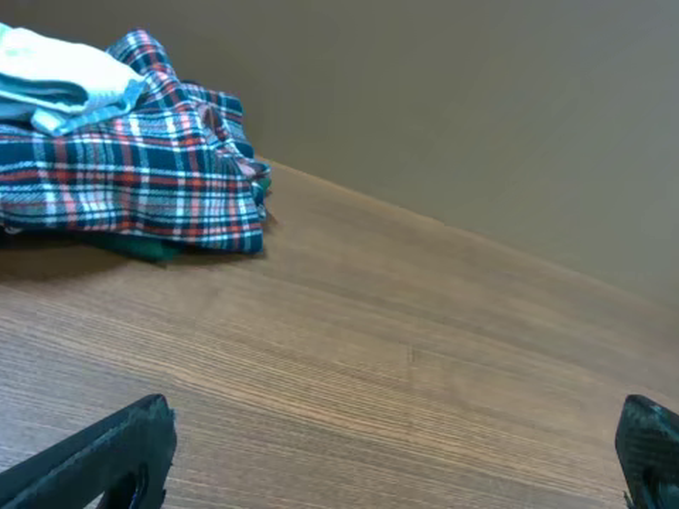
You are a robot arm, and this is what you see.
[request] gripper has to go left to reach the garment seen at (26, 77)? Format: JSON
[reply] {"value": true}
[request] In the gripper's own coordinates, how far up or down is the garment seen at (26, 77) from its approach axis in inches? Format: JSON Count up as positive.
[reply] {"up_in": 1.8}
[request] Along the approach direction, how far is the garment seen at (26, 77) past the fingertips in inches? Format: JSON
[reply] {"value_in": 10.2}
